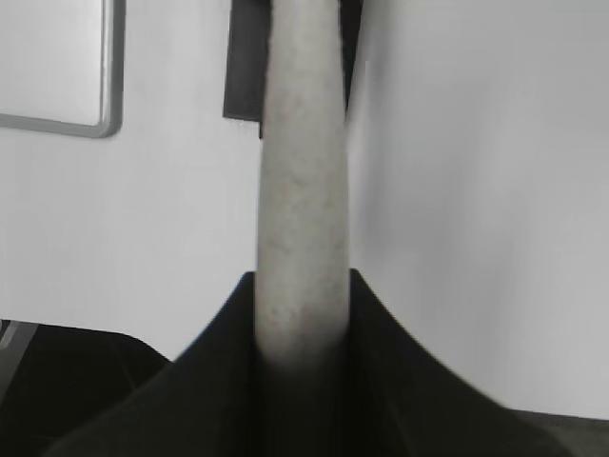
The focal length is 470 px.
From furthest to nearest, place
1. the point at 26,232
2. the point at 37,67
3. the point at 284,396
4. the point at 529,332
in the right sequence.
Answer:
the point at 529,332 > the point at 26,232 > the point at 37,67 > the point at 284,396

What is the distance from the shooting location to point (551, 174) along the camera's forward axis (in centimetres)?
31.7

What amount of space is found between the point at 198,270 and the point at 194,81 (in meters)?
0.128

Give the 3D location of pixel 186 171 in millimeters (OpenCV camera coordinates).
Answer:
(-79, -26, 309)

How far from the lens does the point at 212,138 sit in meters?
0.304

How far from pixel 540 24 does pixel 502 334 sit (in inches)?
8.45

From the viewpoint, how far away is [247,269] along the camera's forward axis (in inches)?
12.91

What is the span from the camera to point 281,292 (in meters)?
0.090

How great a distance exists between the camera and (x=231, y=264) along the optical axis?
1.071 ft

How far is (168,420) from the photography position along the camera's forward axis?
0.203ft

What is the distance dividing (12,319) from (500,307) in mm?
349

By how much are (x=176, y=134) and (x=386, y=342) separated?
0.251m

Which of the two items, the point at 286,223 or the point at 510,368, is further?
the point at 510,368

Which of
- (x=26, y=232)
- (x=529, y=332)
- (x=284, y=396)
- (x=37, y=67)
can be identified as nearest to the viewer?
(x=284, y=396)

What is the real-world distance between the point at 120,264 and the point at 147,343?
63mm

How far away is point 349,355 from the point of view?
9.3 centimetres

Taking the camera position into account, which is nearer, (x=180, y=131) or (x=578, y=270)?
(x=180, y=131)

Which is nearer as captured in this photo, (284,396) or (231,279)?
(284,396)

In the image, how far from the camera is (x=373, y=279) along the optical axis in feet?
1.092

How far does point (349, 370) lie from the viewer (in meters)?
0.093

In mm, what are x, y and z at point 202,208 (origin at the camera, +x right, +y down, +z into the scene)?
(-70, -2, 316)

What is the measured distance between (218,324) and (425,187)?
248 millimetres

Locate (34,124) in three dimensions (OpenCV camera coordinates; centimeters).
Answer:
(-16.9, -5.4, 29.3)
